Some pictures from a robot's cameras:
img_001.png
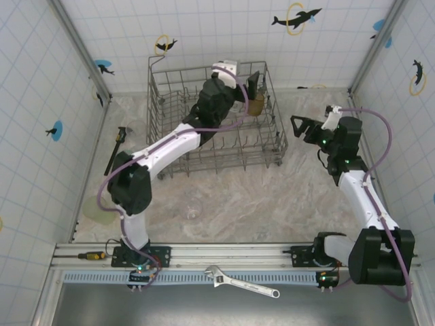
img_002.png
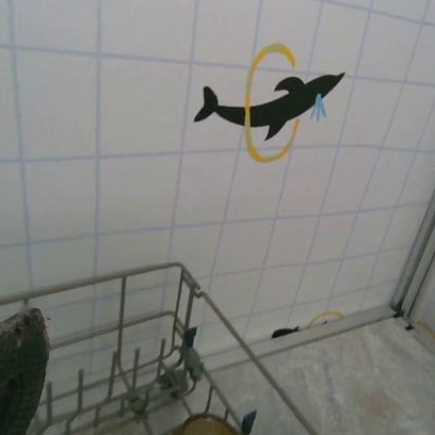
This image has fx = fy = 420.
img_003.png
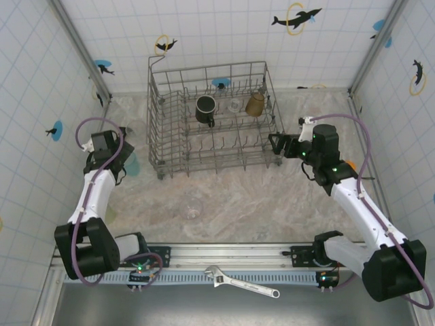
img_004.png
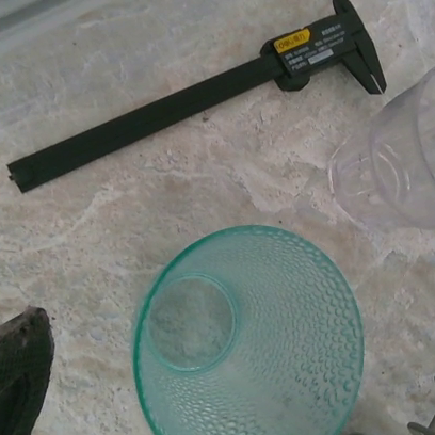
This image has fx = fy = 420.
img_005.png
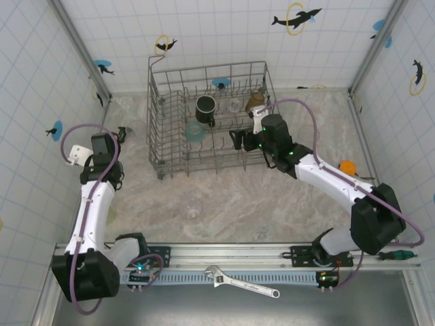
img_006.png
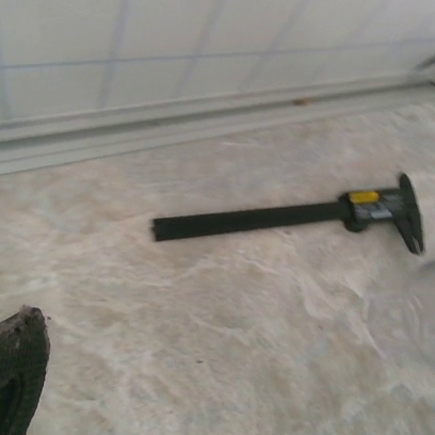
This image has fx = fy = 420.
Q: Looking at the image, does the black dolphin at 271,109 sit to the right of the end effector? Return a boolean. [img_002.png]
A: True
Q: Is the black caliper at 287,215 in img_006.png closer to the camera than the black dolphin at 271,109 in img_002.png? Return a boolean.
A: True
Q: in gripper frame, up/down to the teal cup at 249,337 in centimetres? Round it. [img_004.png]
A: down 9
